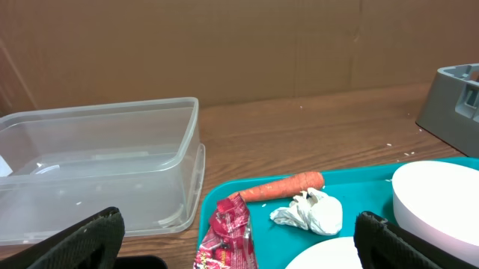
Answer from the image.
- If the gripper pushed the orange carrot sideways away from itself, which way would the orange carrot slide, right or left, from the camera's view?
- Right
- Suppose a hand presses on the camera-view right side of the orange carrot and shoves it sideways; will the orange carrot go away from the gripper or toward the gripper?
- Toward the gripper
